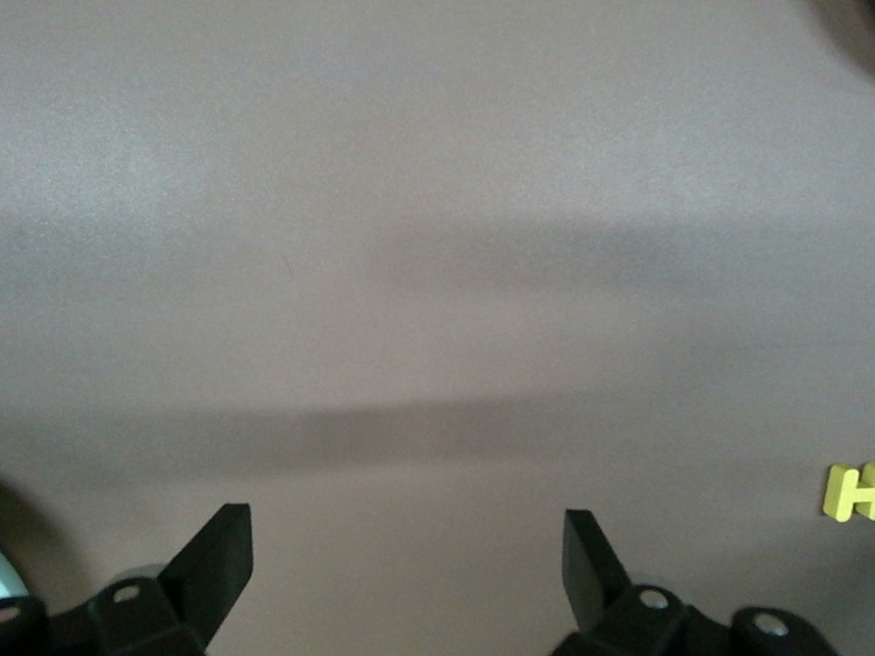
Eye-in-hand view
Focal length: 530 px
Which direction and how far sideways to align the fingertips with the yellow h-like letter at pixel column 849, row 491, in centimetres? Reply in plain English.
The left-right offset of the yellow h-like letter at pixel column 849, row 491 with respect to the end effector is 23.1 cm to the right.
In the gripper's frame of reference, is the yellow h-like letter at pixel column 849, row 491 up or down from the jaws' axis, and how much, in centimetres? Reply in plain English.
The up/down offset of the yellow h-like letter at pixel column 849, row 491 from the tool axis, in the tool frame, is 3.4 cm down.
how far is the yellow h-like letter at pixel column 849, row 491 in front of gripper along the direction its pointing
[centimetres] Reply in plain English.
Along where the gripper points, the separation between its tips and the yellow h-like letter at pixel column 849, row 491 is 11.9 cm.
